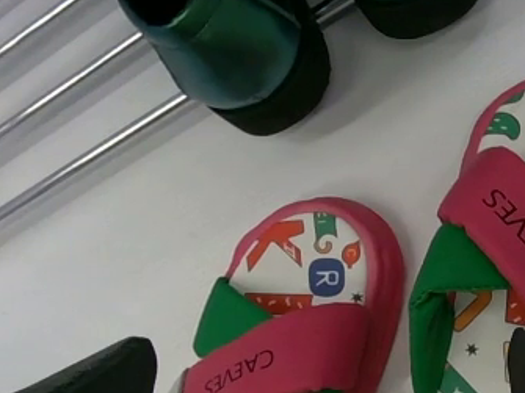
Which side of the sole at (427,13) would you tap to send it away from the middle of the picture, right or left?
left
For a person standing where the camera is and facing the same way, which hand, left or right, is nearer to the sole?
right
